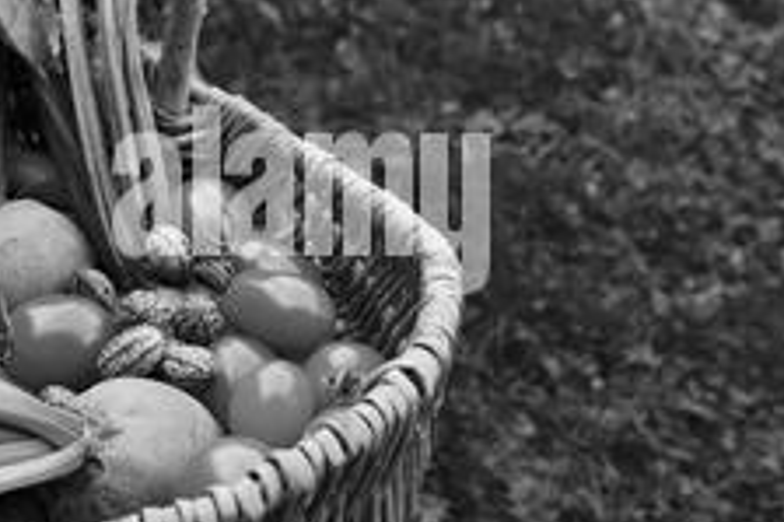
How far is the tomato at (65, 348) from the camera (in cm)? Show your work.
Endpoints: (7, 332), (114, 332)
Physical size ≈ 3.3 cm
Size in pixels = 114 - 7 = 107 px
Focal length ≈ 3940 px
Depth = focal length * physical size / size in pixels = 3940 * 3.3 / 107 = 121.5 cm
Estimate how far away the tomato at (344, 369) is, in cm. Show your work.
Endpoints: (313, 386), (381, 355)
Physical size ≈ 2.4 cm
Size in pixels = sqrt((381 - 313)^2 + (386 - 355)^2) = 75 px
Depth = focal length * physical size / size in pixels = 3940 * 2.4 / 75 = 126.1 cm
